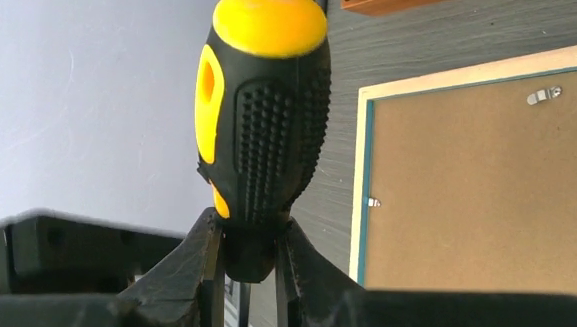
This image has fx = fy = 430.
Work out how far the point at (436,2) is from the camera's viewpoint. Measure in mm. Reply in plain English.
It's about 428 millimeters away.
How far are the point at (176,320) and the point at (262,269) from each other? Measure in mm. Reply in plain English.
That's roughly 65 millimeters.
Determine whether the point at (267,219) or the point at (128,56) is closer to the camera. Reply in plain English.
That's the point at (267,219).
How far into the scene is the point at (478,106), counting from the camera? Measure in mm. Reply in plain English.
Estimated at 373 millimeters.
Would you say the point at (176,320) sits under 89 millimeters away from the camera? (Y/N)
Y.
